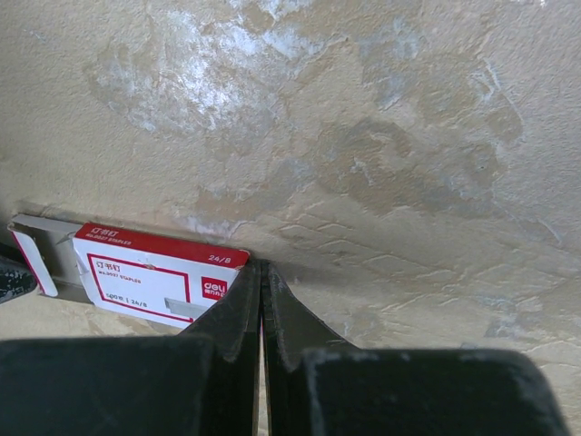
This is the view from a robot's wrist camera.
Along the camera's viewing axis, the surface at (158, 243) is 14.6 cm out.
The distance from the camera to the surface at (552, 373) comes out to 15.3 cm.
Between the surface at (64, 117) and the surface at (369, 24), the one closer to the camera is the surface at (369, 24).
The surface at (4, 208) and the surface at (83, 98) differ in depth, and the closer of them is the surface at (83, 98).
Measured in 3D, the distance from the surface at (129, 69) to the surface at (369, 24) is 7.0 cm.
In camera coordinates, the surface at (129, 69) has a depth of 11.6 cm.
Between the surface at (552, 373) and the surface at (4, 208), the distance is 22.9 cm.
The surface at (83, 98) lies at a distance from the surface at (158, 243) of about 5.6 cm.
